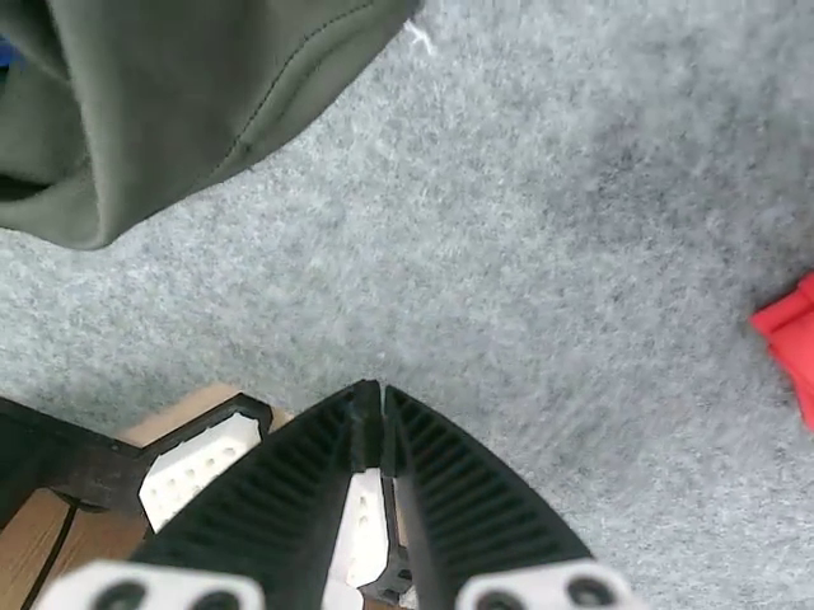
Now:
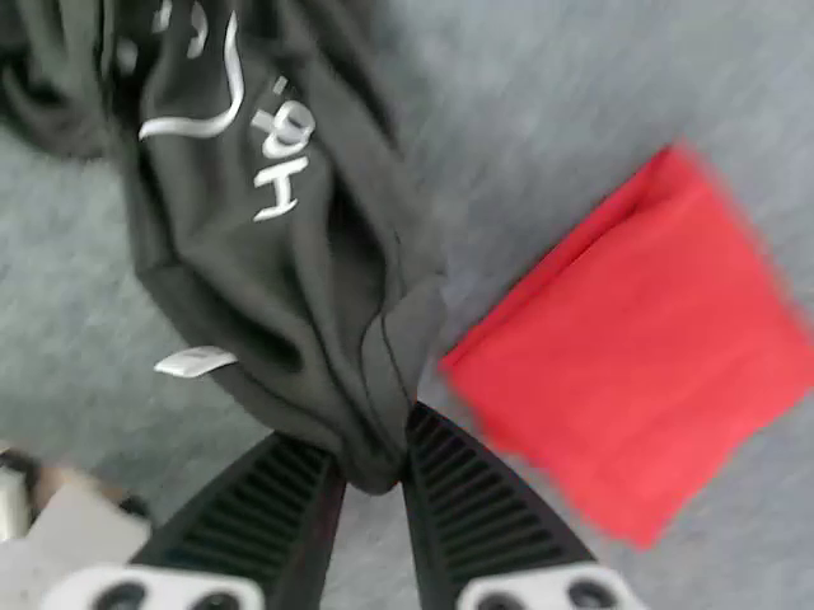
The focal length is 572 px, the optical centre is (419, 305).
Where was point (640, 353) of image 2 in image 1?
out of view
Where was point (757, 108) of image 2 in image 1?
out of view
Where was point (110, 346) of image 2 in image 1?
[336, 294]
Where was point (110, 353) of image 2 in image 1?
[336, 302]
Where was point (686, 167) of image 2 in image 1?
out of view
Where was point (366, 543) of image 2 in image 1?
[619, 509]
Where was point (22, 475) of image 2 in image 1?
[259, 419]
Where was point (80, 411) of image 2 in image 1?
[311, 360]
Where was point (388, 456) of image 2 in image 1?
on the gripper
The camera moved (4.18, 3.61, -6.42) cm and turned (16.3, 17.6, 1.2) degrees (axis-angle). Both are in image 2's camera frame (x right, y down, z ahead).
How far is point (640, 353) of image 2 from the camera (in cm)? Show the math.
In image 1: out of view, so can't triangulate
Estimated depth ≈ 29.4 cm
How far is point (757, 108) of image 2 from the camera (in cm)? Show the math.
In image 1: out of view, so can't triangulate
Estimated depth ≈ 30.3 cm
